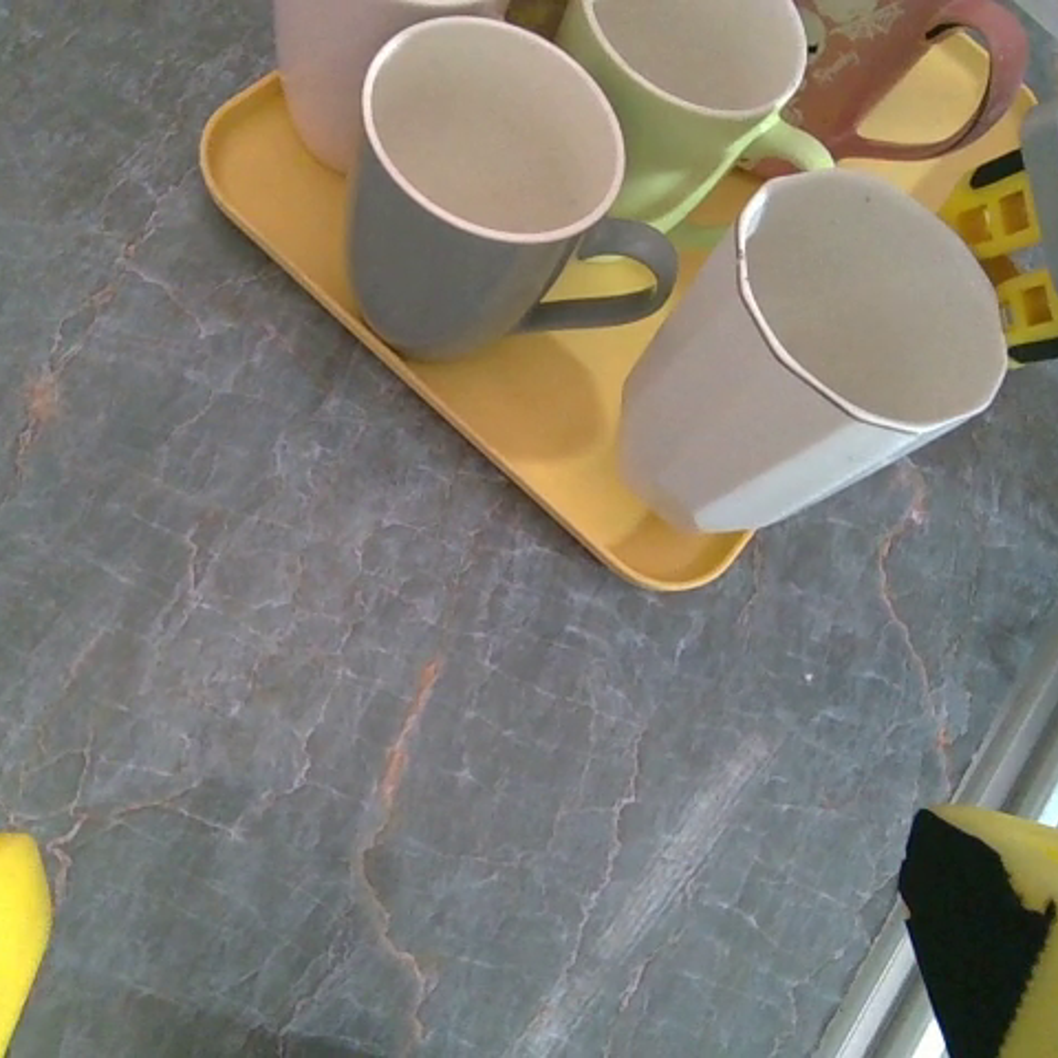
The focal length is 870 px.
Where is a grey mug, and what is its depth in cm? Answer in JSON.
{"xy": [492, 164], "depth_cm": 28.4}
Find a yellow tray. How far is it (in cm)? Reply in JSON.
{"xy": [536, 402], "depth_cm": 34.8}
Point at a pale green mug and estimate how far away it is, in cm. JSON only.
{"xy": [697, 76], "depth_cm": 32.3}
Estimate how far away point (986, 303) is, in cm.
24.7
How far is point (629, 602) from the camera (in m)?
0.337
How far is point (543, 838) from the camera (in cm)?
30.3
